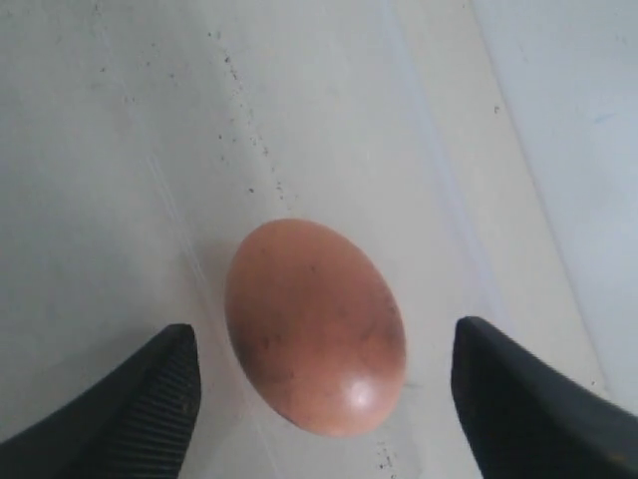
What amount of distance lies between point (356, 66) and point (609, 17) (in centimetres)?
12.3

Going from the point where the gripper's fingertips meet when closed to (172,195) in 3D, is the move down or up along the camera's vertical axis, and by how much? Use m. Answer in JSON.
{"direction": "up", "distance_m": 0.042}

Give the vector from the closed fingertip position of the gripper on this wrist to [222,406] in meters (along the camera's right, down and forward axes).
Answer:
(-0.029, 0.020, 0.023)

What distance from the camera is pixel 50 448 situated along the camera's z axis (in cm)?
6.9

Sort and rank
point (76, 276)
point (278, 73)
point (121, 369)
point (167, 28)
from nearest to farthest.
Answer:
point (121, 369) < point (76, 276) < point (167, 28) < point (278, 73)

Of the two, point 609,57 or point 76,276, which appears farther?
point 609,57

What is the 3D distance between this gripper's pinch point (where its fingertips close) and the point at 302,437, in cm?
5.3

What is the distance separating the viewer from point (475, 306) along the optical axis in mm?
234

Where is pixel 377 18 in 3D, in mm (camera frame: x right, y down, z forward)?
(27, -91, 222)

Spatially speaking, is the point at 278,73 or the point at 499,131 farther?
the point at 499,131

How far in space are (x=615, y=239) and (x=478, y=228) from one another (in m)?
0.081

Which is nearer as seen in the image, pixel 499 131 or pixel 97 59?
pixel 97 59

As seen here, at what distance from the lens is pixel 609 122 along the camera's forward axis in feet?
0.805

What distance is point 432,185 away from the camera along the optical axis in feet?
0.747

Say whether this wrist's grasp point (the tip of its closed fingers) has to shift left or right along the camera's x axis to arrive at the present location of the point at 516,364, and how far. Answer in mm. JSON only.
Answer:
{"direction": "right", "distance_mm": 35}

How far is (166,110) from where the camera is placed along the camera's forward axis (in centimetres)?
14.7

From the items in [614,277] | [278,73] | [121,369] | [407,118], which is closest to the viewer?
[121,369]

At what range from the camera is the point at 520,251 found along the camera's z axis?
10.59 inches

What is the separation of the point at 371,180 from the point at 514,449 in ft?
0.417

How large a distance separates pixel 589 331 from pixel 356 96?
211 millimetres

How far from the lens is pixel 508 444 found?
0.090 m

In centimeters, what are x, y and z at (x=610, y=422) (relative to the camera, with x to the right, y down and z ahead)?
(4.3, 2.9, 7.2)

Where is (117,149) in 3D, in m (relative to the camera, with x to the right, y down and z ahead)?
(-0.055, -0.020, 0.136)

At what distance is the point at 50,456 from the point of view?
67 millimetres

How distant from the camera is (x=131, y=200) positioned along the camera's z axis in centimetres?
13.6

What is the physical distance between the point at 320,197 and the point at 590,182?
16.6 cm

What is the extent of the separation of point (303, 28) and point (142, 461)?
6.20 inches
